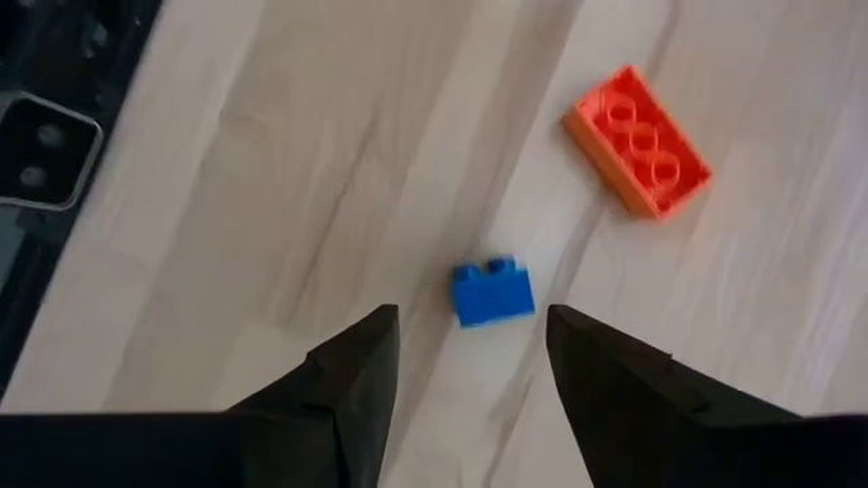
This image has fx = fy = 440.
What's the left/right, up/down, in/out move that gets the jaws onto the longer orange-red block near 646,160?

Right by 8.2 centimetres / up by 2.3 centimetres / forward by 10.1 centimetres.

How much does the wrist need to advance for the fingertips to be even with the blue block near 492,296?

6.8 centimetres.

How much lateral travel brings the tool tip in line with the blue block near 492,296?

Right by 1.2 centimetres.

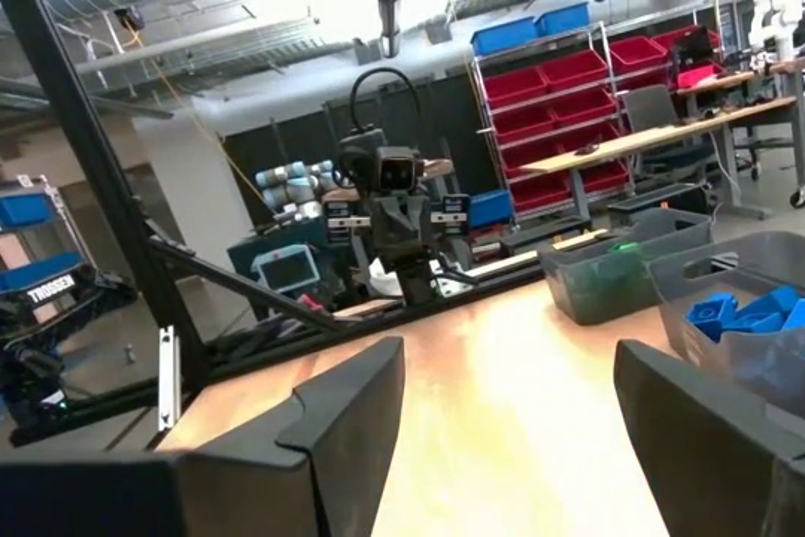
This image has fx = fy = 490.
How much does the wrist need to advance for the fingertips to be even with the blue block near 711,313?

31.2 centimetres.

How much lateral travel brings the tool tip in line with the blue block near 711,313?

Right by 21.2 centimetres.

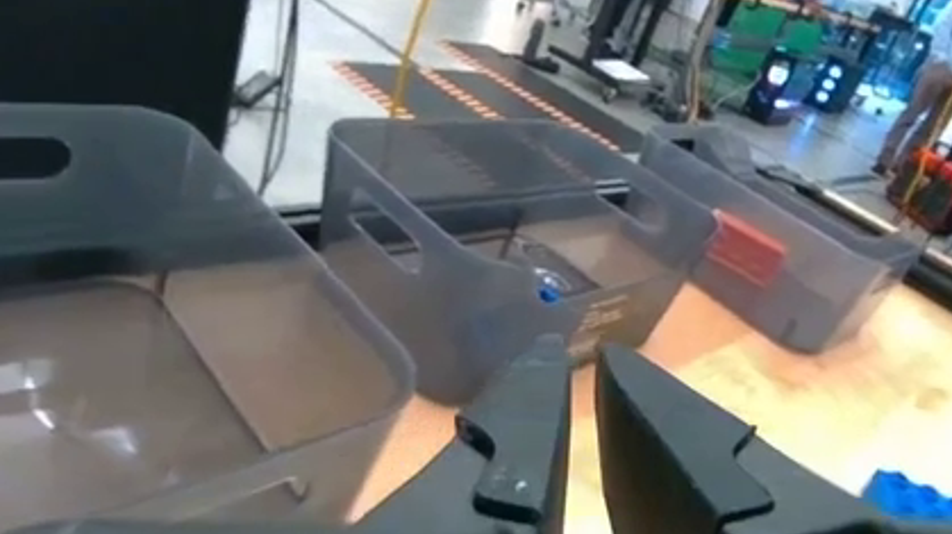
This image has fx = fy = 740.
How much does the wrist need to advance for the fingertips to be even with the blue block near 896,489?

20.4 centimetres.

How much lateral travel brings the tool tip in line with the blue block near 896,489?

Right by 17.7 centimetres.

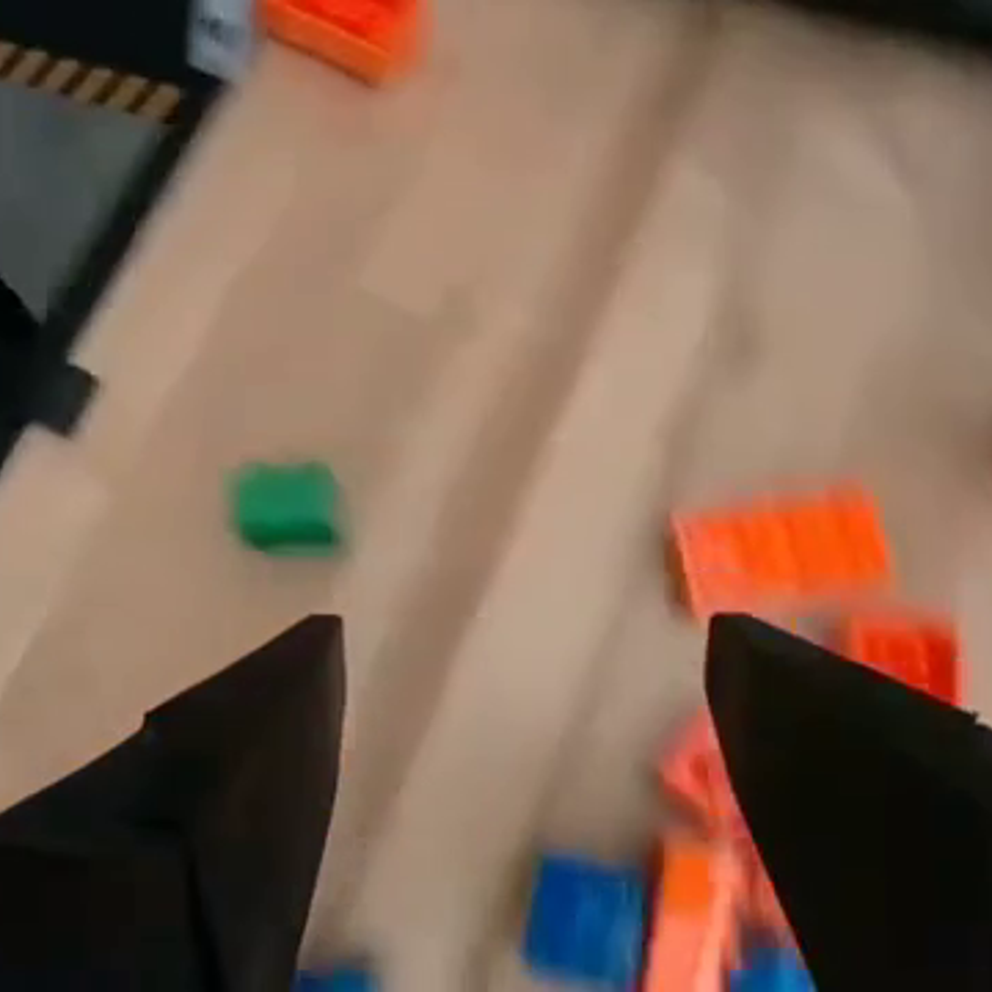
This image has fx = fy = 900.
How much does the wrist need to advance for the fingertips to be even with the orange-red block near 367,45?

29.7 centimetres.

How much lateral travel brings the tool tip in line with the small green block near 287,494?

Left by 6.3 centimetres.

